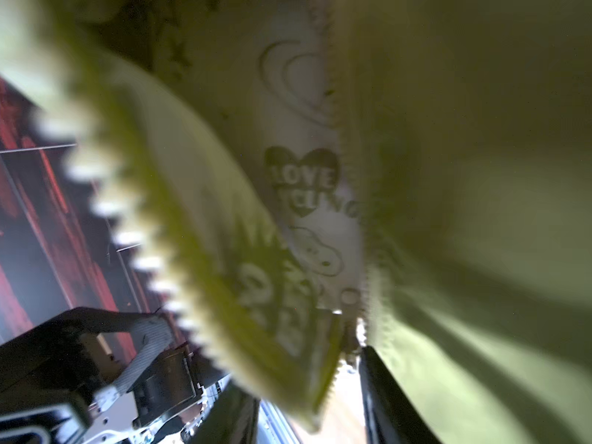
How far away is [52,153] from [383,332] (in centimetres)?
67.4

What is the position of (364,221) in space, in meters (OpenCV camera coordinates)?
(0.029, 0.000, 0.101)

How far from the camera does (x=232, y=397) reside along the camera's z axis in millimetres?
69

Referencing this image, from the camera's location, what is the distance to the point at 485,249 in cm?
6.7

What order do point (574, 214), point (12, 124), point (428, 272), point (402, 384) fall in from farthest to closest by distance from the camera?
point (12, 124) → point (402, 384) → point (428, 272) → point (574, 214)

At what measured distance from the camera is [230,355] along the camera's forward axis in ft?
0.212

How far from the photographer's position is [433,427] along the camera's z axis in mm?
99

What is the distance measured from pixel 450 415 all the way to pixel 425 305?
41mm

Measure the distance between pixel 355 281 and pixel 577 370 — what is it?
0.069m

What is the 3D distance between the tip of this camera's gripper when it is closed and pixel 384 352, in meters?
0.043

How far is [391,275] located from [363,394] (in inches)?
1.68

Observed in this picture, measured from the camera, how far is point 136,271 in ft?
2.106

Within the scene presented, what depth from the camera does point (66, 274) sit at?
0.567m

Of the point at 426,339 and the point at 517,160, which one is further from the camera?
the point at 426,339

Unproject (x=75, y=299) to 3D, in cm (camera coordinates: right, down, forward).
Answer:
(-49.8, 16.4, 58.7)

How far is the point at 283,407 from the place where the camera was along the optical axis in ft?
0.231

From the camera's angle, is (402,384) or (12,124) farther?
(12,124)

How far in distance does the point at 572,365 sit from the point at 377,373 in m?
0.046

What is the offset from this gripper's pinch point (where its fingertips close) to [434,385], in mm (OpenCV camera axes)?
(51, 10, 0)

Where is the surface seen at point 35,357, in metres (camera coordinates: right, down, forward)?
(-0.163, 0.079, 0.164)

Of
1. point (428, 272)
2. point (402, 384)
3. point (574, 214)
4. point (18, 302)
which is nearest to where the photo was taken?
point (574, 214)

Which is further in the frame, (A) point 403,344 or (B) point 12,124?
(B) point 12,124

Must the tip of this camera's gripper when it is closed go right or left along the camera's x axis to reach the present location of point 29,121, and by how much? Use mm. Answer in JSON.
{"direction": "left", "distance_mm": 496}

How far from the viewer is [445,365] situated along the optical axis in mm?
88

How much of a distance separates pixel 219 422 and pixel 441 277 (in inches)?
2.99

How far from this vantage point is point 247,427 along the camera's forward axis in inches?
2.64

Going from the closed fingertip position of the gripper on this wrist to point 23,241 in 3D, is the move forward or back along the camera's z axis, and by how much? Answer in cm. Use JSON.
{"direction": "forward", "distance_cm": 42.2}
